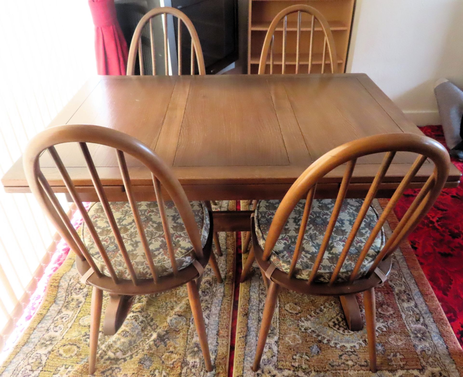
Estimate the real-world distance between the chair leg located at (x=198, y=322) and the chair back hoop located at (x=350, y=161).
Options: 0.44 m | 1.33 m | 0.77 m
0.77 m
longest dimension the floral upholstered cushion located at (x=317, y=237)
Options: 0.26 m | 0.40 m | 0.16 m | 0.10 m
0.40 m
i need the depth for the chair leg located at (x=198, y=322)
Options: 0.78 m | 1.61 m
1.61 m
The floral upholstered cushion located at (x=317, y=237) or the chair back hoop located at (x=350, y=161): which one is farther away from the camera?
Options: the chair back hoop | the floral upholstered cushion
the floral upholstered cushion
